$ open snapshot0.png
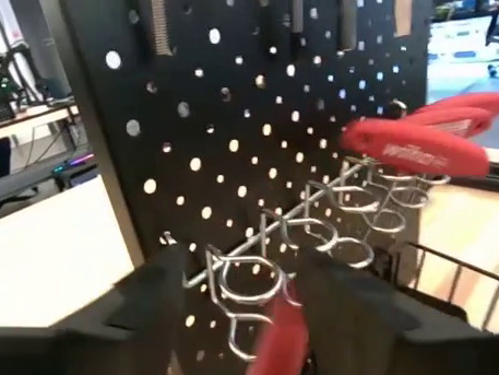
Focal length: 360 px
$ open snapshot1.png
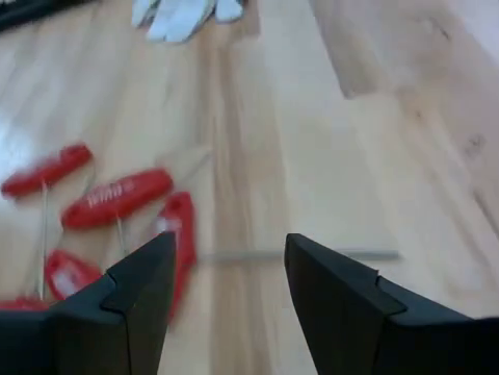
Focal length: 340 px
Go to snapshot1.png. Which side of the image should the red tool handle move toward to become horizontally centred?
right
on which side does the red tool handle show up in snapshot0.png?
right
